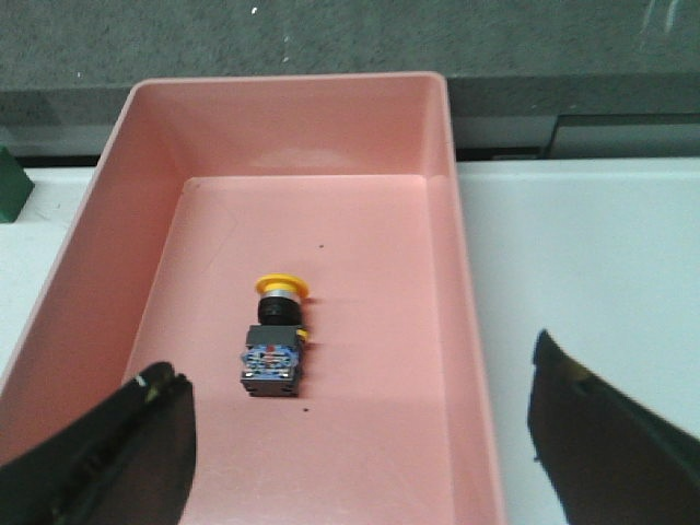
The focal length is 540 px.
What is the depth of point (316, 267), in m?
0.423
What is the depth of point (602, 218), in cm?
43.8
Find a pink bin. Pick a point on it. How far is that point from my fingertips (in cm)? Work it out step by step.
Where the fingertips would meet: pixel (360, 397), depth ≈ 11.7 cm
Pink bin: pixel (232, 181), depth ≈ 48.4 cm
Forward = object depth - fingertip depth = 48.4 - 11.7 = 36.7 cm
Right of the fingertips ≈ -10.5 cm
Down from the fingertips ≈ -9.4 cm
Straight-line distance = √(forward² + right² + down²) = √(36.7² + (-10.5)² + (-9.4)²) = 39.3 cm
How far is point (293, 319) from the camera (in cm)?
36.7
